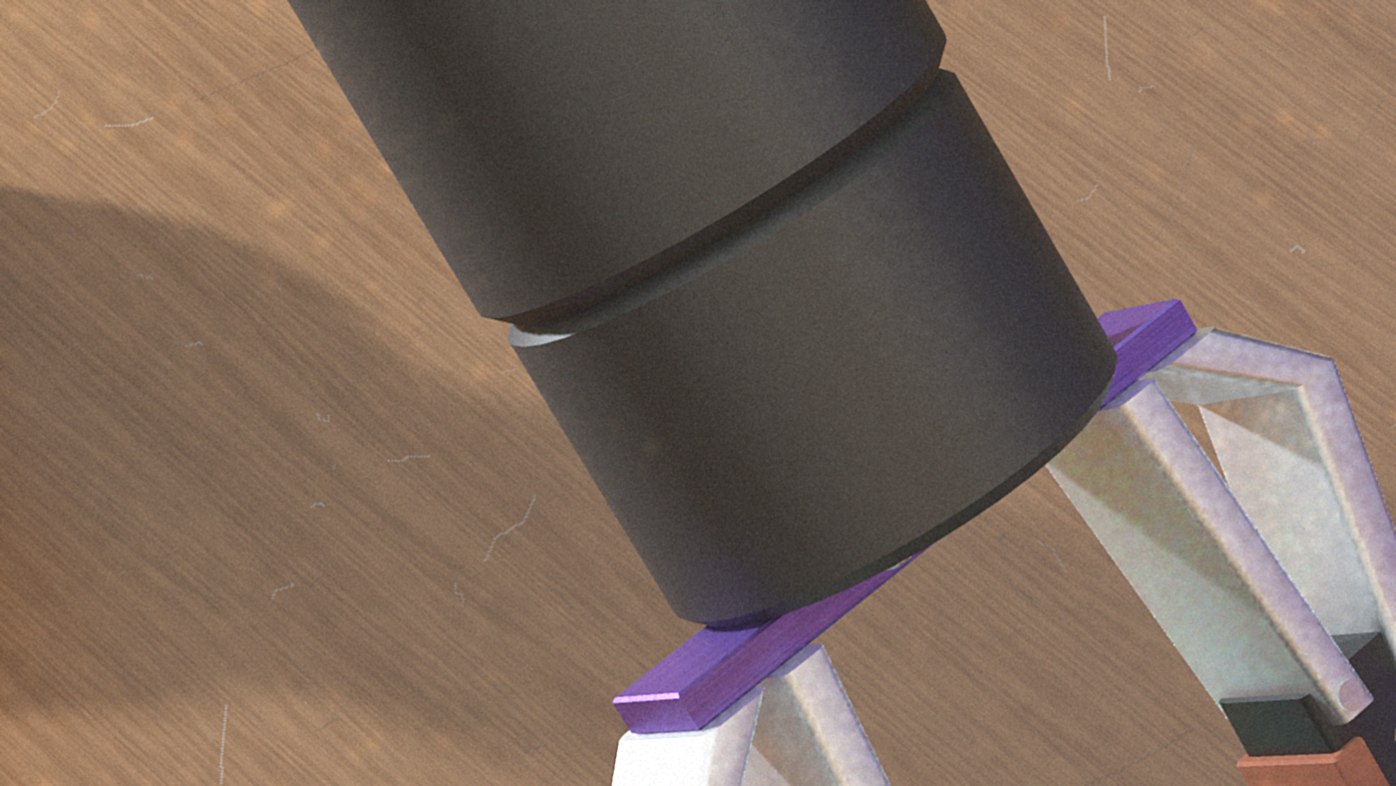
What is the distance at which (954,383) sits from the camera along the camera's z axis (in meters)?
0.596

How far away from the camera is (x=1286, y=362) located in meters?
0.650

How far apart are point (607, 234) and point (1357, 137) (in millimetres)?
544

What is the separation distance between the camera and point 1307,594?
0.668m

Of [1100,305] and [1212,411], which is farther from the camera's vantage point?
[1100,305]

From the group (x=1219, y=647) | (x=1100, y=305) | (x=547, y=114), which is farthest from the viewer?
(x=1100, y=305)

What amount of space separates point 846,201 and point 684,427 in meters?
0.037

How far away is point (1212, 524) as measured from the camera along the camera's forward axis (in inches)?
25.20

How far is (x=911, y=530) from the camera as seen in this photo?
23.46 inches

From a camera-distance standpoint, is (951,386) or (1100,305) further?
(1100,305)

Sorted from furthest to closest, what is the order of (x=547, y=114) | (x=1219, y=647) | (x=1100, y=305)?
(x=1100, y=305) > (x=1219, y=647) > (x=547, y=114)

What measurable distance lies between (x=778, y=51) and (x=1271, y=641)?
12.3 centimetres

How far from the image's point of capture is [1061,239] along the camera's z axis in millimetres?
1085

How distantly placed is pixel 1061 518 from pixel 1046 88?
5.07 inches

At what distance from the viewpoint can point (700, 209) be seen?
0.585 metres

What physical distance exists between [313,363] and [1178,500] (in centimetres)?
45.7

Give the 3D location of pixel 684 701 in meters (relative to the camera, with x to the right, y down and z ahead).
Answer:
(-0.002, 0.041, 0.601)

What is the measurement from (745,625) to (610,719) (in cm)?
39.6

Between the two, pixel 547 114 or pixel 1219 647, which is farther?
pixel 1219 647

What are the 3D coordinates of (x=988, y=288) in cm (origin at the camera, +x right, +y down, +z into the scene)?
(3.8, -1.4, 60.0)

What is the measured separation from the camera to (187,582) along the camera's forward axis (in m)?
1.031

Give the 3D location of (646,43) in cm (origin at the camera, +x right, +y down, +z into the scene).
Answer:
(-0.7, -4.4, 58.0)

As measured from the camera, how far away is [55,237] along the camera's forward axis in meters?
1.093
